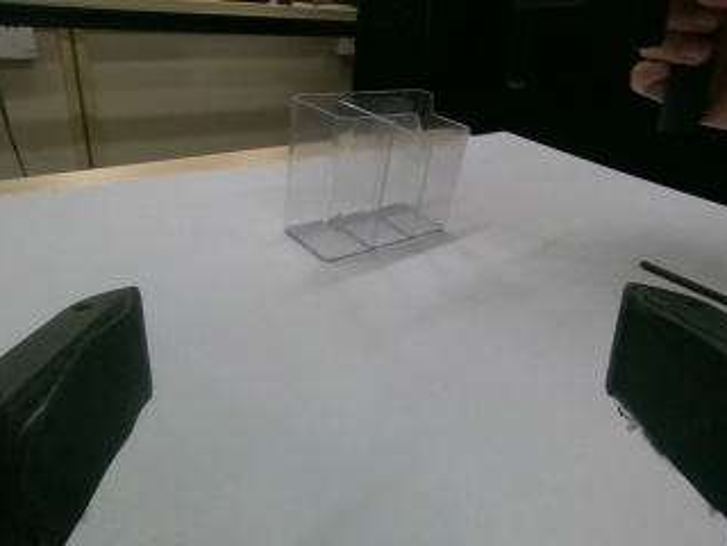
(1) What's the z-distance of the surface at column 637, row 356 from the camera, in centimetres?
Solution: About 9 centimetres.
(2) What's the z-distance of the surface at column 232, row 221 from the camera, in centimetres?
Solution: About 38 centimetres.
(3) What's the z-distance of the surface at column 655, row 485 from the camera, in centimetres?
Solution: About 22 centimetres.
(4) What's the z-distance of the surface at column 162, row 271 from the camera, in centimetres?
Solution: About 31 centimetres.
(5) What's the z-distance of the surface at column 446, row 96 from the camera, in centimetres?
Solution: About 142 centimetres.
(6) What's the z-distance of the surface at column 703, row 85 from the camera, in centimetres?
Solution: About 32 centimetres.
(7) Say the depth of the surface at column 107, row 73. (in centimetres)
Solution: I'd estimate 131 centimetres.
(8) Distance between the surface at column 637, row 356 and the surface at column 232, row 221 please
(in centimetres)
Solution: I get 33 centimetres.
